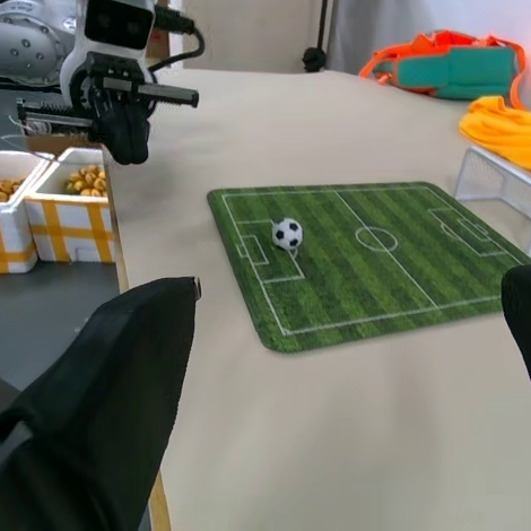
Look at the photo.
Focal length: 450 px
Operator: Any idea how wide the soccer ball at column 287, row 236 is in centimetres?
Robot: 2.2 centimetres.
